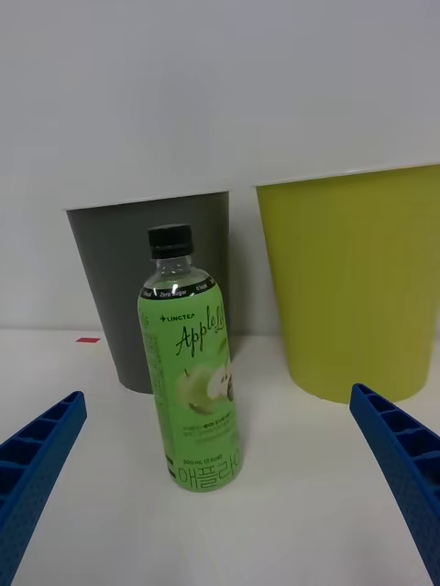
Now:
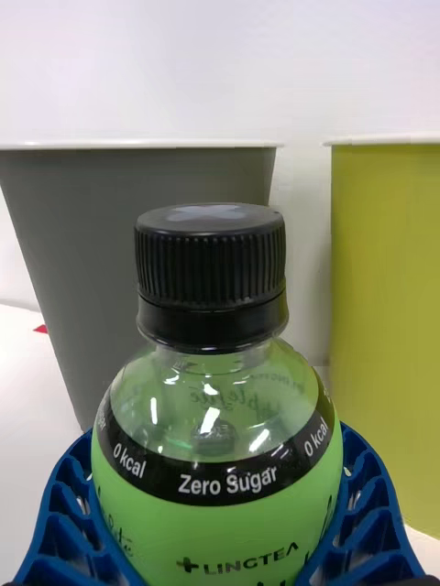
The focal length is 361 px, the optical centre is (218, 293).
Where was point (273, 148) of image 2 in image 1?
[227, 192]
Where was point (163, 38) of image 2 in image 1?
[158, 134]
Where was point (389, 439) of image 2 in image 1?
[312, 349]
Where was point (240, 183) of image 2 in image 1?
[208, 213]
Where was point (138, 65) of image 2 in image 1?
[144, 151]
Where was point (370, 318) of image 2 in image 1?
[287, 277]
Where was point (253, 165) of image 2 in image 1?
[215, 203]
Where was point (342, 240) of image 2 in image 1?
[268, 237]
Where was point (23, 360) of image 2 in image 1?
[76, 357]
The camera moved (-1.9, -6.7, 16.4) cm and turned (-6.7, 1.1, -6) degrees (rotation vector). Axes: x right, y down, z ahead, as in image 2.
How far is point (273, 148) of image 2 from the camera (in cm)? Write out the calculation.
In image 1: (227, 192)
Lens distortion: small
Without the rotation = (227, 192) rotated by (6.7, -1.1, 6) degrees = (233, 146)
Disparity in x = 233 - 273 = -40 px
Pixels from centre = 233 - 218 = 15 px
Depth = (focal length * move right - pixels from centre * move ahead) / disparity = (361 * (-1.9) - 15 * 16.4) / (-40) = (-685.9 - 246) / (-40) = -931.9 / (-40) = 23.3 cm
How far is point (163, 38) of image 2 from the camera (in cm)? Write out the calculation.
In image 1: (158, 134)
Lens distortion: small
Without the rotation = (158, 134) rotated by (6.7, -1.1, 6) degrees = (167, 74)
Disparity in y = 74 - 38 = 36 px
Pixels from centre = 74 - 293 = -219 px
Depth = (focal length * move down - pixels from centre * move ahead) / disparity = (361 * (-6.7) - (-219) * 16.4) / 36 = (-2418.7 - (-3591.6)) / 36 = 1172.9 / 36 = 32.6 cm
